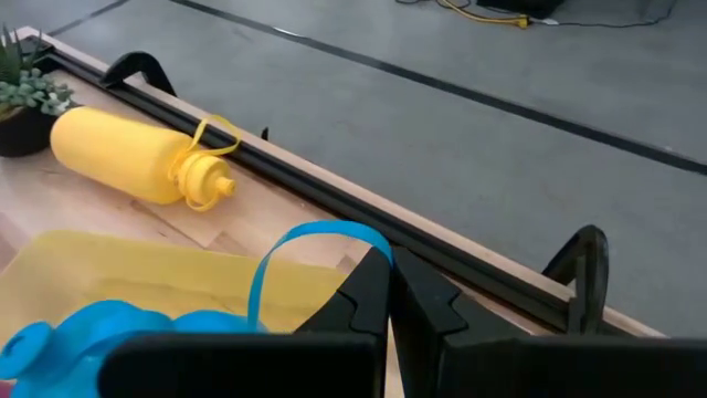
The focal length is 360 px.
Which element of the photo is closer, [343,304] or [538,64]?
[343,304]

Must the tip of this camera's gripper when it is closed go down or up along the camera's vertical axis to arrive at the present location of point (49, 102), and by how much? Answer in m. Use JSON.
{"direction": "up", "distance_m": 0.132}

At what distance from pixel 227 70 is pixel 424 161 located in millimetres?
1261

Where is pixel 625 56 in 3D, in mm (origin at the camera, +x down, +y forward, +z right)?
(-808, 1993, 1523)

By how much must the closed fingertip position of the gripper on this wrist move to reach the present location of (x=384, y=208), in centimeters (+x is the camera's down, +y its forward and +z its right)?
(-1.2, 24.2, 2.0)

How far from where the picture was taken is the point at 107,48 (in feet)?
7.26

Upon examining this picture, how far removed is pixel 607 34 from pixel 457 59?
0.95m

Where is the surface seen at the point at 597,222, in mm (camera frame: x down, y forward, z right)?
(81, 1357, 926)

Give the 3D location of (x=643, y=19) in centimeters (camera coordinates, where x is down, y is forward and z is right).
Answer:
(-113.1, 221.7, 180.1)

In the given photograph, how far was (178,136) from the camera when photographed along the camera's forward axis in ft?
1.15

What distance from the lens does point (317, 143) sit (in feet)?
5.43

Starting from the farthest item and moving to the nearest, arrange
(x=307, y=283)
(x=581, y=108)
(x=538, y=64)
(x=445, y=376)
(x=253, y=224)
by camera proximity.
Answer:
(x=538, y=64) > (x=581, y=108) > (x=253, y=224) > (x=307, y=283) > (x=445, y=376)

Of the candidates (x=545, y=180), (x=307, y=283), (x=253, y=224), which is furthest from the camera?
(x=545, y=180)

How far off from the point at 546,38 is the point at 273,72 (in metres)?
1.63

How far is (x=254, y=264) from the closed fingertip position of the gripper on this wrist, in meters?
0.18

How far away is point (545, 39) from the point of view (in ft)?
7.01

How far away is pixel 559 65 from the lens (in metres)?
1.97

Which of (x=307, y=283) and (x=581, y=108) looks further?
(x=581, y=108)

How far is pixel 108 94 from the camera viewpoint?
492 mm

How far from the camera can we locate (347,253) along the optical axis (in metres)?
0.34

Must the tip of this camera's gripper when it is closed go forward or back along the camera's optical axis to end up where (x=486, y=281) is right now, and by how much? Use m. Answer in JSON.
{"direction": "forward", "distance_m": 0.193}

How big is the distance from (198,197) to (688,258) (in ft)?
5.33

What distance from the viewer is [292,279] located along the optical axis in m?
0.28

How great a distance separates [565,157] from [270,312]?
162.9 centimetres

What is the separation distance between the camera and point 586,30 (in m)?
2.18

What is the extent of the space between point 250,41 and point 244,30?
0.15m

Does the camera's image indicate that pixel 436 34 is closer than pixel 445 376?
No
